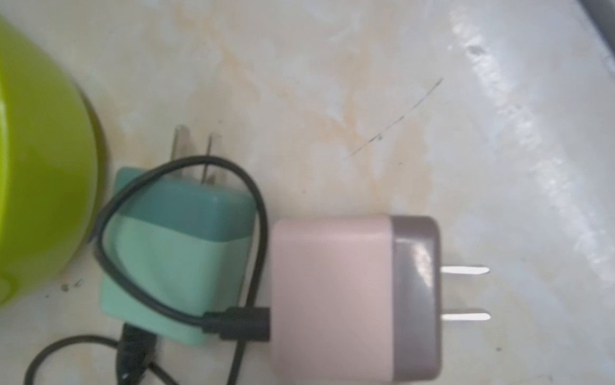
If I'm looking through this camera, how far away is the pink plug adapter at pixel [353, 296]? Give it in inches. -> About 3.6 in from the camera.
What's the distance between the pink plug adapter at pixel [353, 296] and the spot at pixel [119, 275]? Give it in inches. -> It's about 2.7 in.
From the camera, how far is the spot at pixel [316, 244]? Give it in inches. -> Looks like 3.7 in.
